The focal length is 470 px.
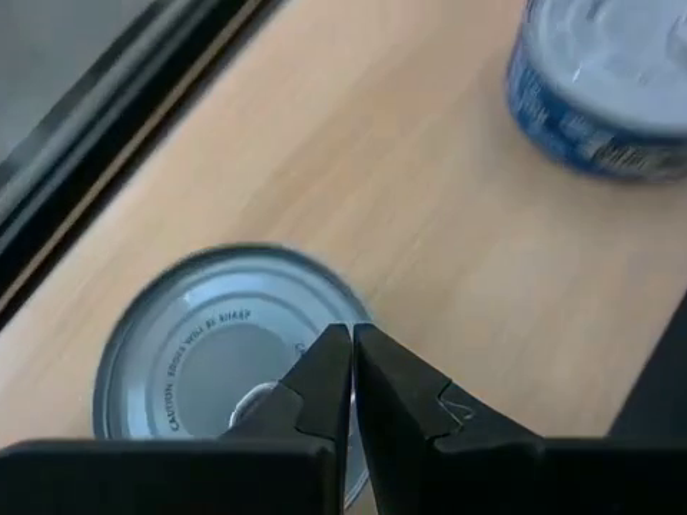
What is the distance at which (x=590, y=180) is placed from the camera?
164mm

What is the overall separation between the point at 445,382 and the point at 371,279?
0.283 ft

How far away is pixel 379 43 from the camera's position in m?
0.193

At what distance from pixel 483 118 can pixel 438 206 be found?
39mm

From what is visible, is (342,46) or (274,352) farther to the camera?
(342,46)

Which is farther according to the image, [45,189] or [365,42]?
[45,189]

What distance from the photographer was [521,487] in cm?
3.9

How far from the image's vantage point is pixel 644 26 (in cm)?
14.7

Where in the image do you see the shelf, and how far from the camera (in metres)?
(420, 215), 0.166 metres

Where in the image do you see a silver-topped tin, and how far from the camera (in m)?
(222,375), 0.128 m

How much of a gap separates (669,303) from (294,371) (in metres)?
0.129

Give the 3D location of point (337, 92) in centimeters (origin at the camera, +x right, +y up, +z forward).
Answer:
(-0.3, 6.6, 18.7)

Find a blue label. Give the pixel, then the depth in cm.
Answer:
(566,132), 15.9 cm

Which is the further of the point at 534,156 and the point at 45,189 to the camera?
the point at 45,189

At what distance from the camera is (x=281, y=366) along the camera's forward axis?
5.03 inches

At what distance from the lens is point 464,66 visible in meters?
0.184

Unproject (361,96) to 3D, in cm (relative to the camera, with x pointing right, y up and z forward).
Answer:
(0.7, 6.4, 18.5)

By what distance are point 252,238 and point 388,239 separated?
0.050 metres

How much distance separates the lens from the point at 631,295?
0.492 feet

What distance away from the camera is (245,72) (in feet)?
0.641
